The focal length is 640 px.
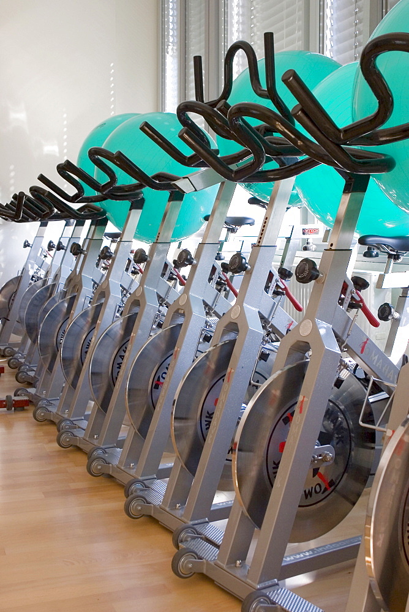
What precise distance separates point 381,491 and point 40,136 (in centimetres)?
679

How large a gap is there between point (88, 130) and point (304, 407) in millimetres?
6420

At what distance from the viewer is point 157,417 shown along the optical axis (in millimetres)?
2646

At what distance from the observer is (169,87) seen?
300 inches

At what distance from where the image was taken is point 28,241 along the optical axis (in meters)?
7.09

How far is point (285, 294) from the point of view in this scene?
2.65m

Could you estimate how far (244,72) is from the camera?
2.61 m

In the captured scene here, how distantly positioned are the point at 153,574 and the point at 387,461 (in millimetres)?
1079

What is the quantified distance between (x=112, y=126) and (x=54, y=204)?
2.85 ft

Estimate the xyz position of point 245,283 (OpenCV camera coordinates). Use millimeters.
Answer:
(148, -81, 2309)

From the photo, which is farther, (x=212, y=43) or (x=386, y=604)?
(x=212, y=43)

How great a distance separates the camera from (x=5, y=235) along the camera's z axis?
7172 millimetres

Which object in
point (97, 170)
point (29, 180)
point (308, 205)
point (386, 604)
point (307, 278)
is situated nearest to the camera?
point (386, 604)

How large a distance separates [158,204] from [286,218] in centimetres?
77

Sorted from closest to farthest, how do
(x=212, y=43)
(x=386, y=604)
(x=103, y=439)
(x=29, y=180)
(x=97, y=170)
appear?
(x=386, y=604)
(x=103, y=439)
(x=97, y=170)
(x=212, y=43)
(x=29, y=180)

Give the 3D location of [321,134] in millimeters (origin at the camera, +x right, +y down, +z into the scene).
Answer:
(267, -393, 1458)

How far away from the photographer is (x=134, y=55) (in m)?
7.66

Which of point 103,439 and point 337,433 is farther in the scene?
point 103,439

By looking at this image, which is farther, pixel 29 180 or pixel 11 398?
pixel 29 180

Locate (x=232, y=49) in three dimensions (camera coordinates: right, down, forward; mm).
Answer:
(96, -869, 2156)

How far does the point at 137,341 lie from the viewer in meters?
2.99

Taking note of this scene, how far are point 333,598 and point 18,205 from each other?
2.97 meters

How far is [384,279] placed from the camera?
2584mm
